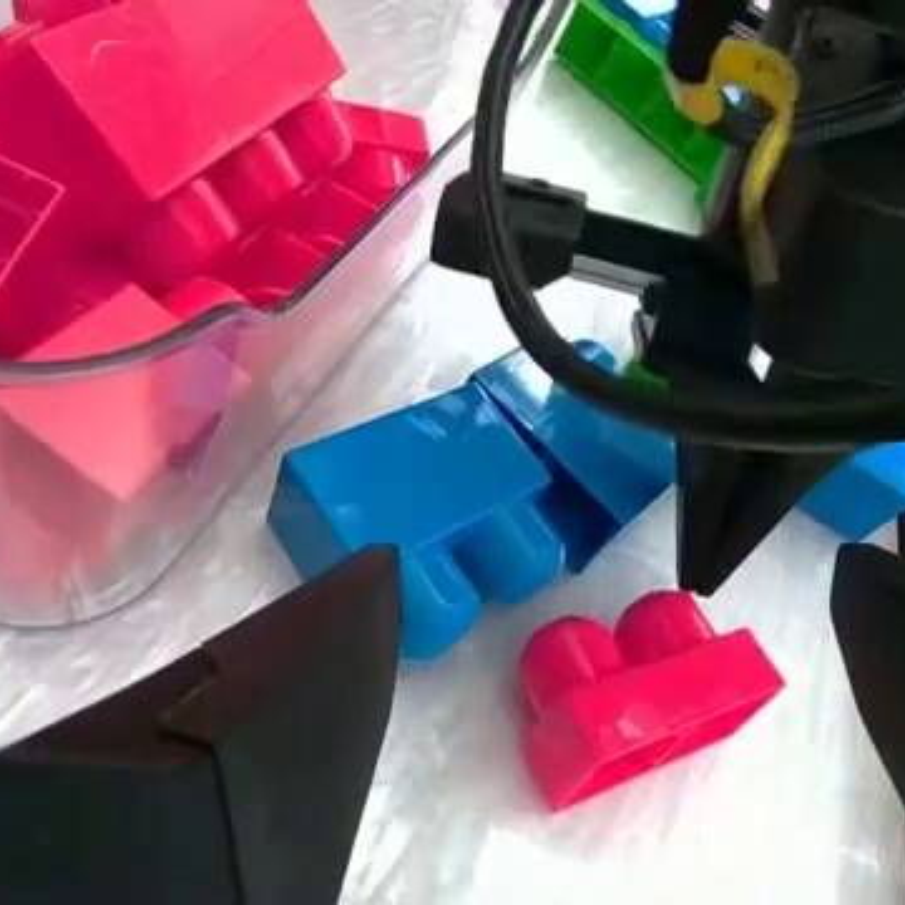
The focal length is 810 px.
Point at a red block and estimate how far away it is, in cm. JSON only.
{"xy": [647, 685], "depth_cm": 20.6}
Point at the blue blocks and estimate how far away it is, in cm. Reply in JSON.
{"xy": [458, 514], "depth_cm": 21.9}
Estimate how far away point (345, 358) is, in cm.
27.5
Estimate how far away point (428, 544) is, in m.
0.211
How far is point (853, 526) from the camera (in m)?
0.308
